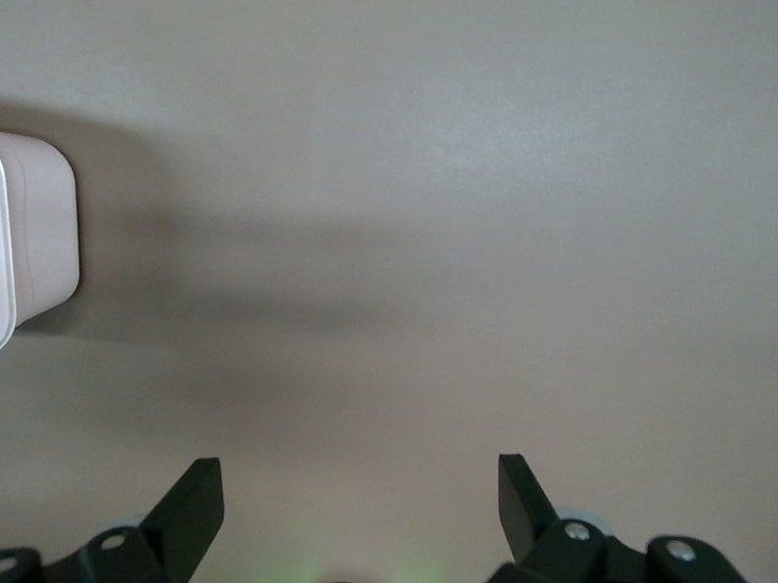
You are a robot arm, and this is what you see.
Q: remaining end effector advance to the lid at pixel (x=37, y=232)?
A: 29.1 cm along the approach axis.
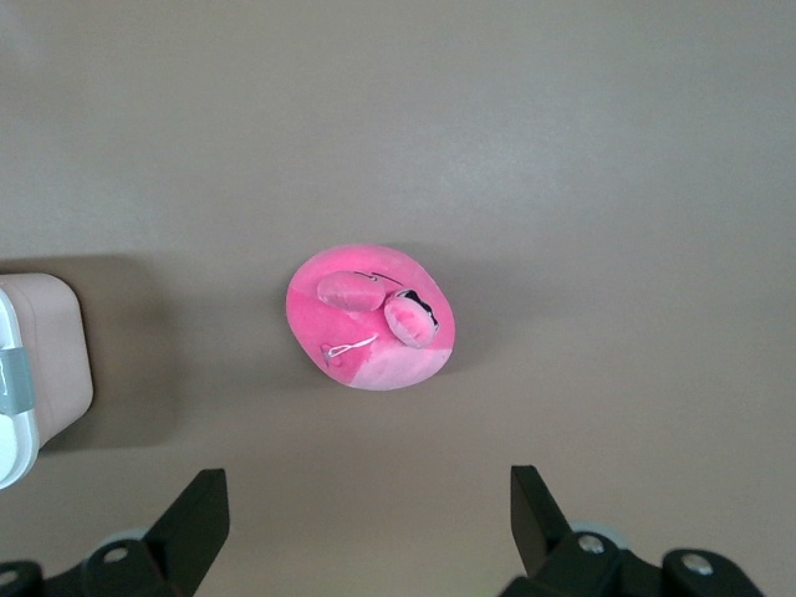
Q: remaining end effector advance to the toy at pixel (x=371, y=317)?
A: 27.8 cm along the approach axis.
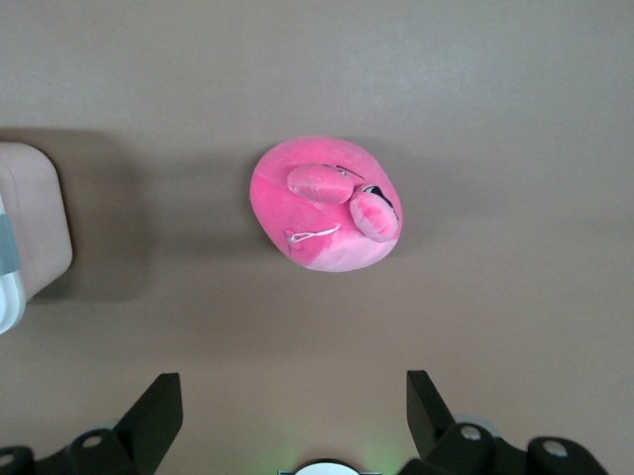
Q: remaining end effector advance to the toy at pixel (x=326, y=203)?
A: 19.8 cm along the approach axis.
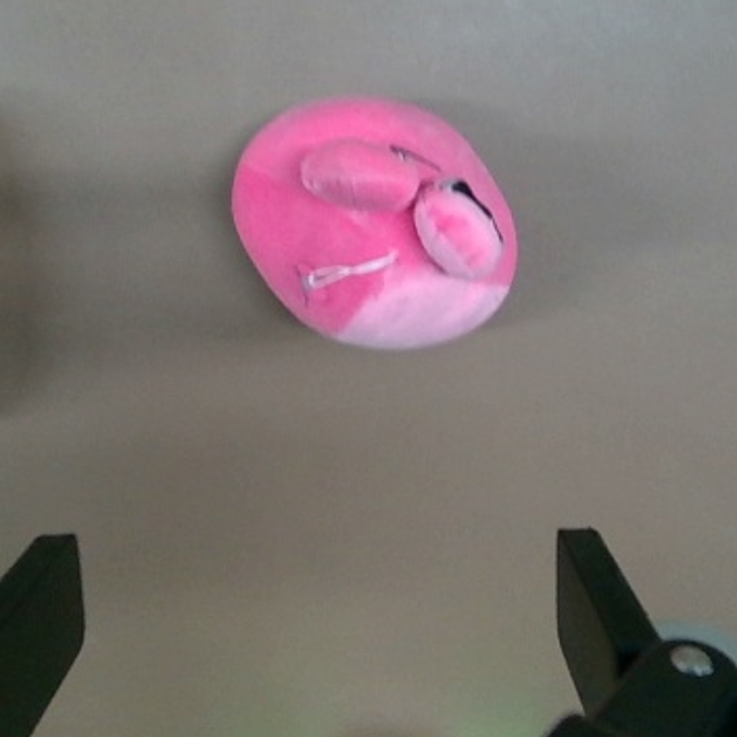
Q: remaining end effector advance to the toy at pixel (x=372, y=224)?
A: 27.1 cm along the approach axis.
